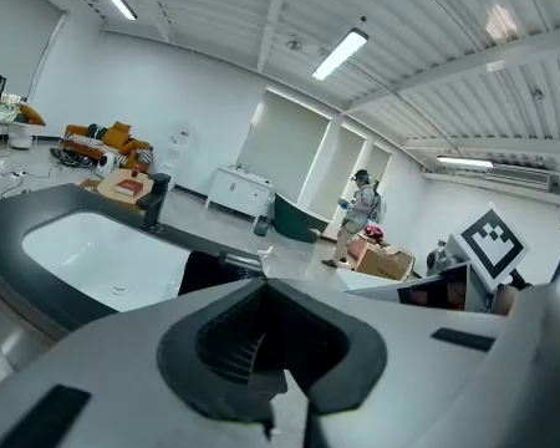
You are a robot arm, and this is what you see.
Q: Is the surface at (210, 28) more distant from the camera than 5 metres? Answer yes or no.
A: No.
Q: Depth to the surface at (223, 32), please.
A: 2.00 metres.
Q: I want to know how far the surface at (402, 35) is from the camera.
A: 1.17 metres.
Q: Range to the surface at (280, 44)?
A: 2.03 metres.
